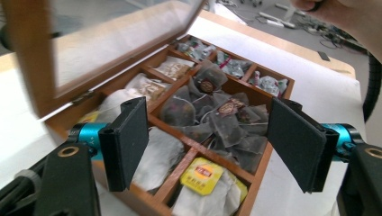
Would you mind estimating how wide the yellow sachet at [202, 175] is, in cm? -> 2.7
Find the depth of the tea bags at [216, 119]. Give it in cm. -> 20.7
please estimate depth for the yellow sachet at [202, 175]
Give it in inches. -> 6.5
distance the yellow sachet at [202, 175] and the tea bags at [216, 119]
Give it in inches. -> 2.5
